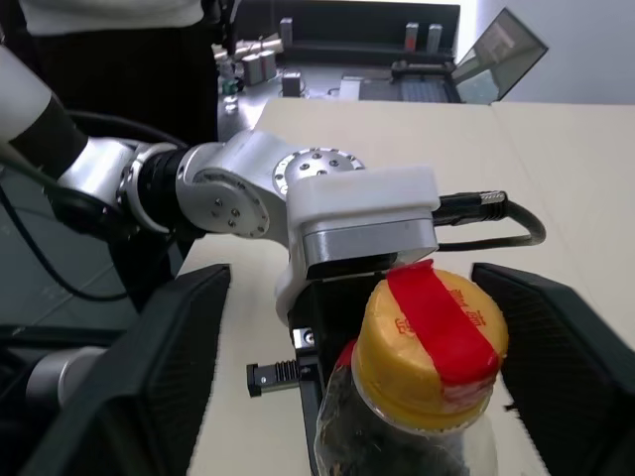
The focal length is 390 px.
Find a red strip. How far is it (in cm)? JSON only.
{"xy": [463, 356], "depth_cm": 6.9}
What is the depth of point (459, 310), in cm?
7.6
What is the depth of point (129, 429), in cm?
6.2
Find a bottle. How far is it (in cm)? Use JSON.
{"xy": [411, 386], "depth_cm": 7.3}
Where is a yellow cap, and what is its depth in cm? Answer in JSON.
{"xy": [395, 372], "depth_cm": 7.4}
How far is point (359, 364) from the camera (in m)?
0.083
